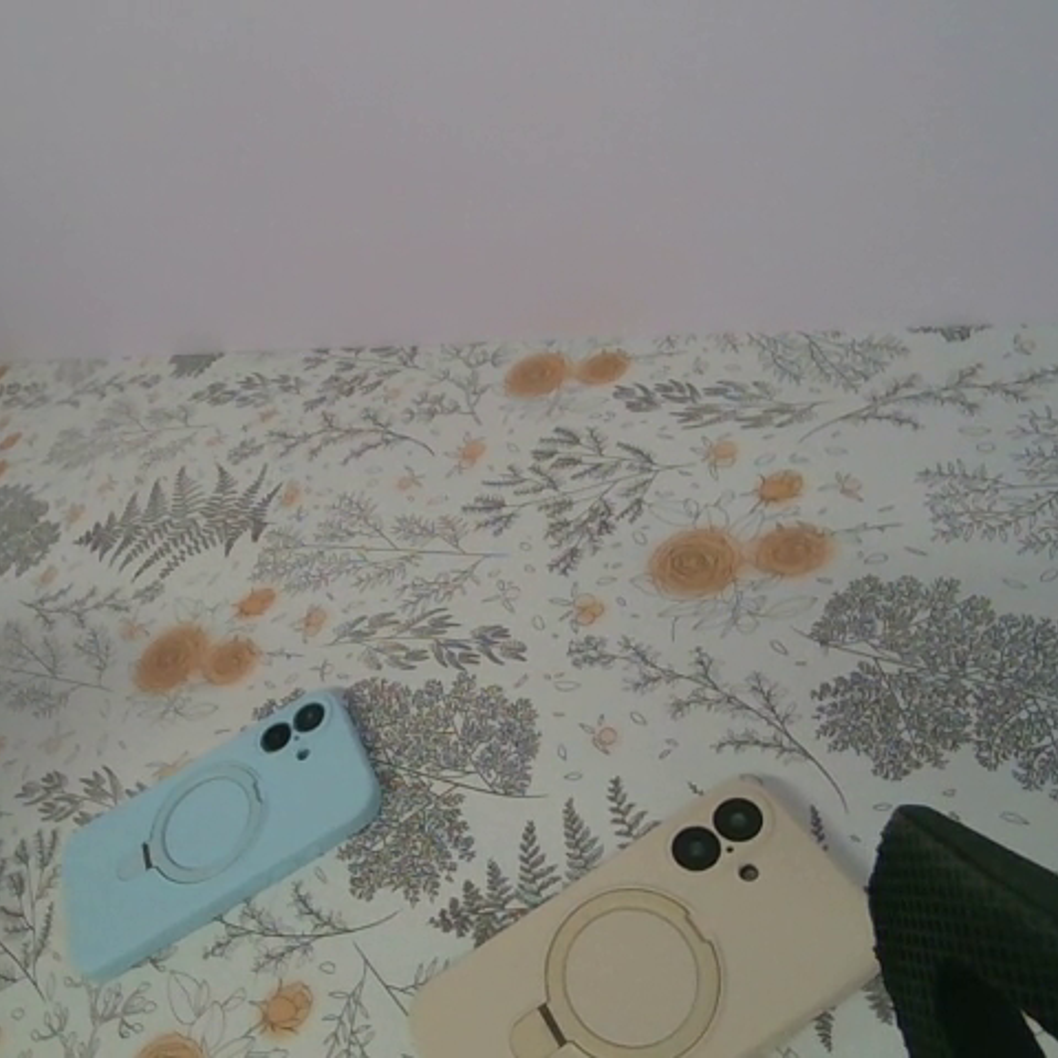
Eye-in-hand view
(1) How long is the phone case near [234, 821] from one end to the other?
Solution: 6.0 inches.
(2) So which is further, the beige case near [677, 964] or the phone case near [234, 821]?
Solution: The phone case.
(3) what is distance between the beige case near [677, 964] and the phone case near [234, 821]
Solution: 7.7 inches.
